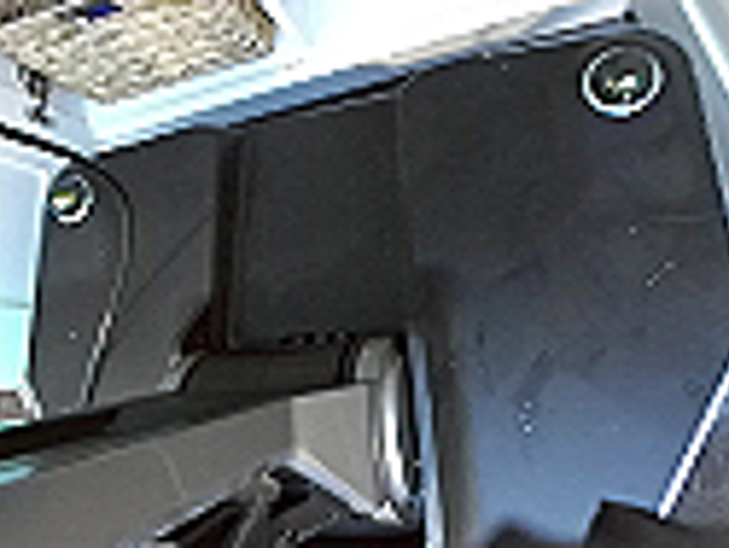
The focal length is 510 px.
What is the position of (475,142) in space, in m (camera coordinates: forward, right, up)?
(0.427, 0.092, 0.109)

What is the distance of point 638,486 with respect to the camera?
340 mm

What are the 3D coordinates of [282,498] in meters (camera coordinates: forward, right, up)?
(0.260, -0.042, -0.116)

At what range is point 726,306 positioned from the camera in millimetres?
349

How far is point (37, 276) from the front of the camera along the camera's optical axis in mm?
536

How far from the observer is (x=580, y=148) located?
1.311ft

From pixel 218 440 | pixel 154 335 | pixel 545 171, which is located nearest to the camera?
pixel 218 440

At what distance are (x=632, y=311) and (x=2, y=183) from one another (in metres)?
0.71

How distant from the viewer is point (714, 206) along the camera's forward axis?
36.4 centimetres

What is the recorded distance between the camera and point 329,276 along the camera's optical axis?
1.531ft

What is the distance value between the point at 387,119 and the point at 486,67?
10.6 centimetres

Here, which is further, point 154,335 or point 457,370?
point 154,335

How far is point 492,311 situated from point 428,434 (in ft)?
0.35

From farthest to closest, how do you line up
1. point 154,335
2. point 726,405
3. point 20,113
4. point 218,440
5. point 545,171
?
point 20,113
point 154,335
point 545,171
point 726,405
point 218,440

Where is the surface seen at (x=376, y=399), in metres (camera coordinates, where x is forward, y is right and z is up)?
(0.315, 0.007, -0.078)

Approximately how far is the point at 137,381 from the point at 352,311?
0.707 feet

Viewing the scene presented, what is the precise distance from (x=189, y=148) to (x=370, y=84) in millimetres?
319

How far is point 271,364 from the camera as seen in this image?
1.159 feet

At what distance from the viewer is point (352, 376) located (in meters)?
0.33

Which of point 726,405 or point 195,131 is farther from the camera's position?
point 195,131

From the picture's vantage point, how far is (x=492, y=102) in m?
0.43

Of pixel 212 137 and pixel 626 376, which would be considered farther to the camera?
pixel 212 137

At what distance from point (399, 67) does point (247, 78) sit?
214 millimetres
